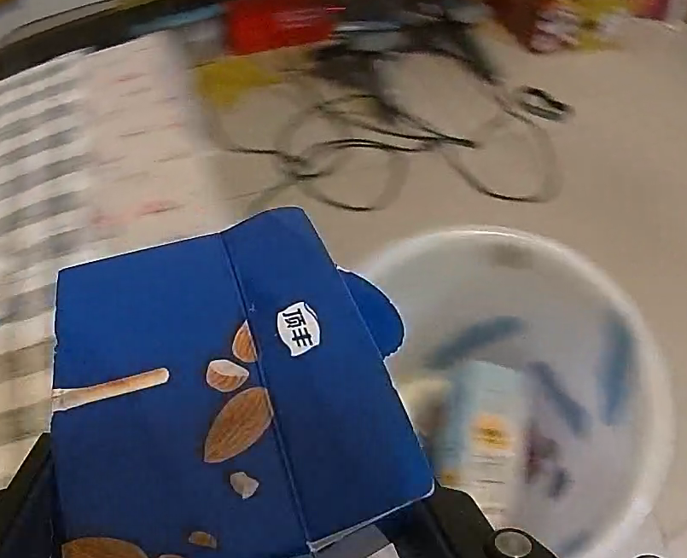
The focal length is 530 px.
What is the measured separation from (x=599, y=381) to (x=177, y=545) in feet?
0.884

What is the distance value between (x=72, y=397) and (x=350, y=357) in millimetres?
61

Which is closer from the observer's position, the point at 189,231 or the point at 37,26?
the point at 189,231

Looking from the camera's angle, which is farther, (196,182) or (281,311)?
(196,182)

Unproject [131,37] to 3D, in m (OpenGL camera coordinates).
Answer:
(-0.334, 0.415, -0.766)

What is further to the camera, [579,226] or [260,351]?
[579,226]

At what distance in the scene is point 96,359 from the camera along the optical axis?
0.108m

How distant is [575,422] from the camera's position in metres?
0.313

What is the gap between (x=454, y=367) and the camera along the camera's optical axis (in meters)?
0.390

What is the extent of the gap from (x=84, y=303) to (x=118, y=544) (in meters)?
0.062

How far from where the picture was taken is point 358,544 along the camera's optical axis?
0.095 metres

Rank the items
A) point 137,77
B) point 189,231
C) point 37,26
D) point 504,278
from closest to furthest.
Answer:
point 189,231, point 504,278, point 137,77, point 37,26

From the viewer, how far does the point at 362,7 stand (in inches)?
30.40

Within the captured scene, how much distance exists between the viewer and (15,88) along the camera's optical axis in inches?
13.96

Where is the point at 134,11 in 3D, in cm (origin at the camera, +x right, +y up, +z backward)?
(-31.8, 44.7, -73.4)

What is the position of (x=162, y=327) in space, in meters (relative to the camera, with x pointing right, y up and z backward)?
(-0.041, -0.011, -0.114)

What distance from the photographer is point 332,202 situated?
2.296 feet

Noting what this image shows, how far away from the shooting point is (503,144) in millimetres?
772

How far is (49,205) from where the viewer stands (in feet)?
0.921

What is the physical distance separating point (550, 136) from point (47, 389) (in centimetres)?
80.1

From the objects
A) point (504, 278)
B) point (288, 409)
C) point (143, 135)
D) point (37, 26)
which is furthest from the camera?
point (37, 26)

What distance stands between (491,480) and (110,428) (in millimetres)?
267

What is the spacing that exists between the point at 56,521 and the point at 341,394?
62mm
